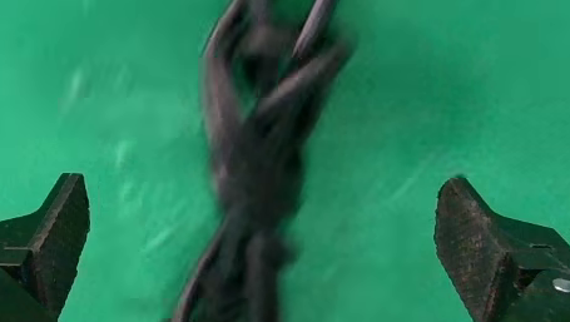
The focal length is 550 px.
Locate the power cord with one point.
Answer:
[254, 172]

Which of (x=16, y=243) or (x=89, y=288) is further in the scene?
(x=89, y=288)

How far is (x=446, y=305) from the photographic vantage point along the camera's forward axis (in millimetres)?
217

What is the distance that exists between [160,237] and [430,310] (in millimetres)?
109

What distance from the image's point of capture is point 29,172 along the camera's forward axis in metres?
0.204

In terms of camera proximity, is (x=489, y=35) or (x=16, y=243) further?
(x=489, y=35)

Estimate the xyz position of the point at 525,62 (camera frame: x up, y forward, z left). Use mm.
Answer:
(34, 198, -83)

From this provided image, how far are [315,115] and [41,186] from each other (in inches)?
4.30

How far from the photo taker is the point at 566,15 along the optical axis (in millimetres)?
195

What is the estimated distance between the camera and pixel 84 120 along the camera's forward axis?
0.655 ft

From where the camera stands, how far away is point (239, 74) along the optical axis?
182mm

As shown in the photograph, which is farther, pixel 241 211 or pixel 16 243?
pixel 241 211

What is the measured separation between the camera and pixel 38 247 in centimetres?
11.8

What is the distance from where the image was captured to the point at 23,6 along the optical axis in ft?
0.626

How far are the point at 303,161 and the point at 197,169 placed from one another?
40 millimetres

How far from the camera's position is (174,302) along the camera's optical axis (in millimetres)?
214

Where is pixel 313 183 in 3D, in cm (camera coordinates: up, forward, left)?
(-0.8, 20.5, -1.0)

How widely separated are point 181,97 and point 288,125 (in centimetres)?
4.3
